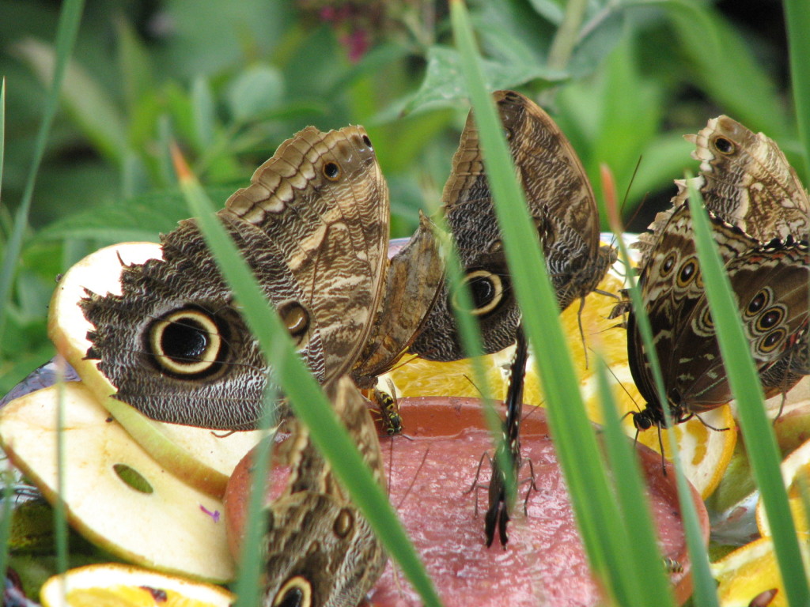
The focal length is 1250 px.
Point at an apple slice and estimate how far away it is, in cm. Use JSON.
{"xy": [153, 435], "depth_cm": 28.9}
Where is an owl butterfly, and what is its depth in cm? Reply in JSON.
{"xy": [296, 274], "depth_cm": 29.8}
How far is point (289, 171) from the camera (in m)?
0.290
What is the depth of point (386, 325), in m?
0.313
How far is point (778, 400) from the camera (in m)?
0.334
